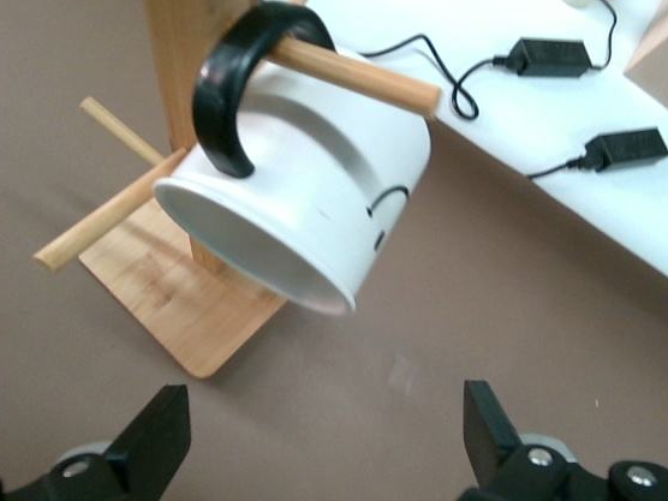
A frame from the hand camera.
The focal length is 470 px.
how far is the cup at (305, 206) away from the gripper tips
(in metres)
0.067 m
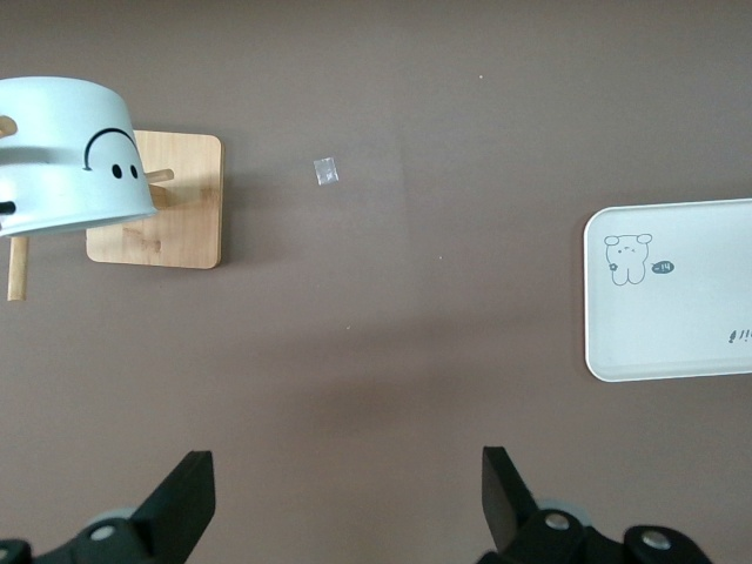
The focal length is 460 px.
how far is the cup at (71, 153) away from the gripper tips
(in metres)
0.254 m
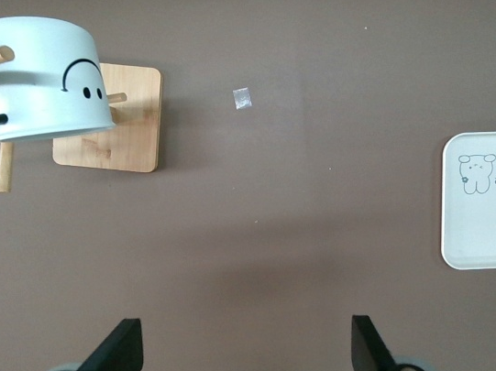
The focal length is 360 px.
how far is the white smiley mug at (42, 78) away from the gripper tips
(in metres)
0.245 m
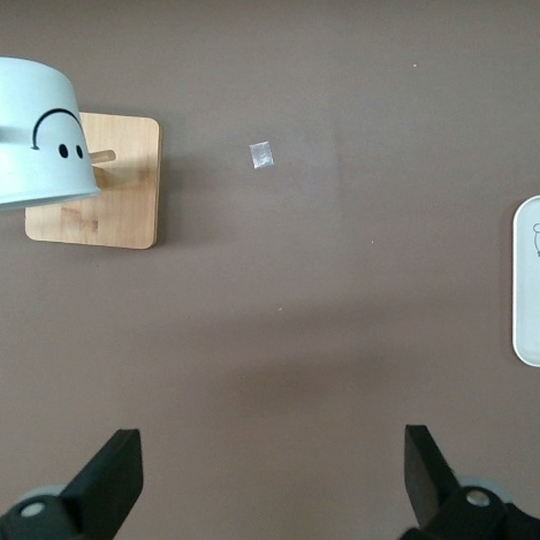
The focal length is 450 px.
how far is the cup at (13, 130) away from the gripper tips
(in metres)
0.249 m
